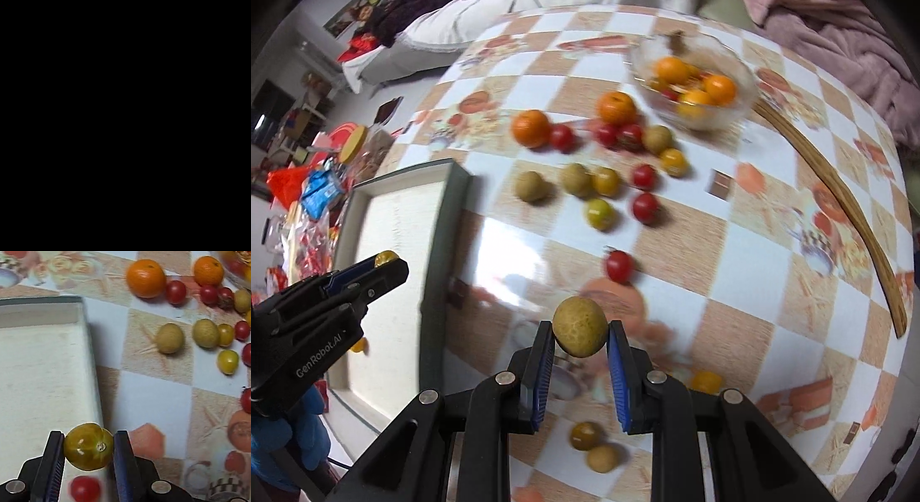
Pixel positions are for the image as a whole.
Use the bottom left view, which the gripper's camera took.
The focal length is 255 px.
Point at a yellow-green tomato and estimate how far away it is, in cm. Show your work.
Location: (89, 447)
Edge pixels: (88, 422), (88, 471)
Size in the image = 471 - 422 = 49 px
Real size ≈ 2.3 cm
Depth = focal length * real size / size in the image = 255 * 2.3 / 49 = 12.0 cm
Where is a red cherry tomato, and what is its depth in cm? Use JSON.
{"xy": [86, 490], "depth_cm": 15.7}
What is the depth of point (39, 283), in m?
0.23
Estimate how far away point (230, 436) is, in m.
0.20
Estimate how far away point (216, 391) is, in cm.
21.2
